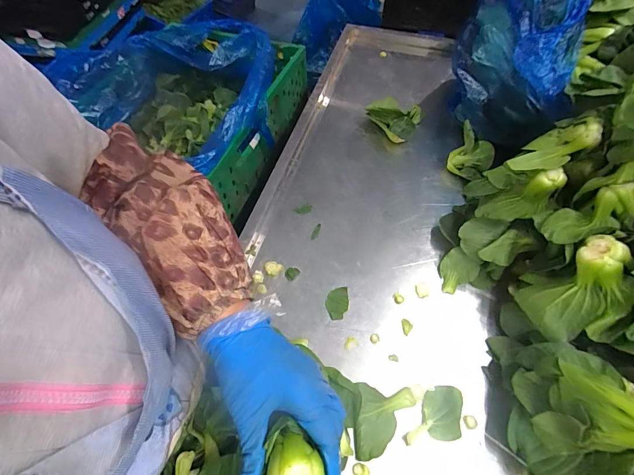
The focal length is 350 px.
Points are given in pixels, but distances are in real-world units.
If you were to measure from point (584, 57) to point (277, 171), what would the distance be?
17.79 inches

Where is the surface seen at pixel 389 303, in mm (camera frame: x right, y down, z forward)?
(97, 89, 472)

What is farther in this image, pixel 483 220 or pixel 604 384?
pixel 483 220

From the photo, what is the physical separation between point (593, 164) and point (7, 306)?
0.533 metres

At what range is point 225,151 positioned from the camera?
0.676 meters

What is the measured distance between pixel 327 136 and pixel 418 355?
41.2cm

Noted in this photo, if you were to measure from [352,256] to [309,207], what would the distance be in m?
0.109

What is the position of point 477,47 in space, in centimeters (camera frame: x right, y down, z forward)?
(25.5, -30.2, 55.4)

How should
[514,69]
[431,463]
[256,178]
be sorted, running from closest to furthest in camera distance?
[431,463], [514,69], [256,178]

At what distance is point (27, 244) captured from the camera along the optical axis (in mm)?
168

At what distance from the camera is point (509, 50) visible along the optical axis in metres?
0.500

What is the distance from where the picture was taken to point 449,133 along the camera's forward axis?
0.649 meters

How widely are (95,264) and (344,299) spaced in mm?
328

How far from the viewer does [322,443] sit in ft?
0.771

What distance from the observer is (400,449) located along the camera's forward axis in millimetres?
384

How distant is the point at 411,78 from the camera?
0.737 m

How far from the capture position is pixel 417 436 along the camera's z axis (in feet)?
1.257

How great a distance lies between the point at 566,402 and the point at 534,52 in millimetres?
437

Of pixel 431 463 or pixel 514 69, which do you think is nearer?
pixel 431 463

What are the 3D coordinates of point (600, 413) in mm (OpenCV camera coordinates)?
(240, 149, 295)

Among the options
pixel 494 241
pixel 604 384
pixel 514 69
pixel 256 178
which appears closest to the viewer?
pixel 604 384

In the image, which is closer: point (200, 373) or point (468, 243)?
point (200, 373)

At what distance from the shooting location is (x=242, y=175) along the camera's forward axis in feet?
2.471
